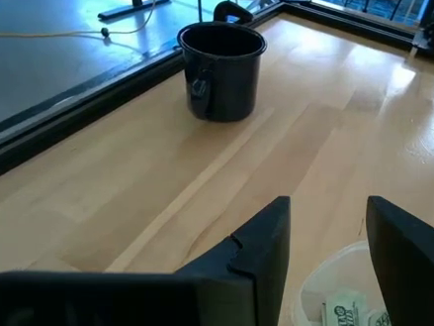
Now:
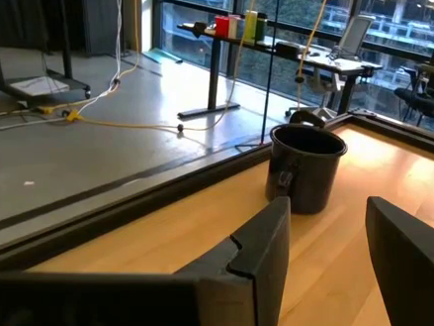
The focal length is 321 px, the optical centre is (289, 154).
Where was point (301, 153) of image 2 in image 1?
[213, 56]
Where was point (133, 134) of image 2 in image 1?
[49, 44]
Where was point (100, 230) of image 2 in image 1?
out of view
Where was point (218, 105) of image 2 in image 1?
[146, 0]
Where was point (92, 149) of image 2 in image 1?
[2, 68]
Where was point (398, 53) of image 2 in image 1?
out of view
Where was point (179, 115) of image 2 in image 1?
[100, 16]
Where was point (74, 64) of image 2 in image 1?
out of view
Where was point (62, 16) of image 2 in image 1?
out of view
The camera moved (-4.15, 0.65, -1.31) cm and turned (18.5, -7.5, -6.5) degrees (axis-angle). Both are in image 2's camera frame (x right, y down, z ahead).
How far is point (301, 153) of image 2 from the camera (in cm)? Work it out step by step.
Match in image 1: (213, 56)
Lens distortion: small
Without the rotation = (213, 56) rotated by (-18.5, 7.5, 6.5) degrees = (264, 158)
Parallax in x = 264 - 301 = -37 px
Pixels from centre = 264 - 289 = -25 px
Depth = (focal length * move right - pixels from centre * move ahead) / parallax = (321 * (-4.15) - (-25) * (-1.31)) / (-37) = (-1332.15 - 32.75) / (-37) = -1364.9 / (-37) = 36.9 cm
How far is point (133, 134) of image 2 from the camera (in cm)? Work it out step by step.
Match in image 1: (49, 44)
Lens distortion: small
Without the rotation = (49, 44) rotated by (-18.5, 7.5, 6.5) degrees = (127, 135)
Parallax in x = 127 - 133 = -6 px, too small to triangulate
Estimated depth: about 236.8 cm
